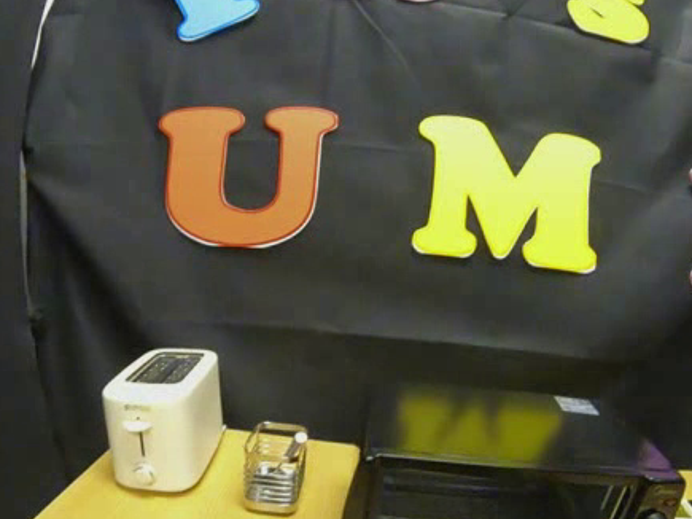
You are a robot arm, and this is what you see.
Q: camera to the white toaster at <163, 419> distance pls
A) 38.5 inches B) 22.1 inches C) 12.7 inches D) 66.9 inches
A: B)
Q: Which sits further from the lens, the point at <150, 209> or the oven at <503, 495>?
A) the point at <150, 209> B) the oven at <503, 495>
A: A)
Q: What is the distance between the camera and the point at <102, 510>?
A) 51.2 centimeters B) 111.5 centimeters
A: A)
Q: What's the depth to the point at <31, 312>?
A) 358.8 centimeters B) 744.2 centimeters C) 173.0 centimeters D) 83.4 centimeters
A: D)
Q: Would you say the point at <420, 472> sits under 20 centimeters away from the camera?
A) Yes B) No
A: B)
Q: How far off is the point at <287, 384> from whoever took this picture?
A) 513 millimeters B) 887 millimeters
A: B)
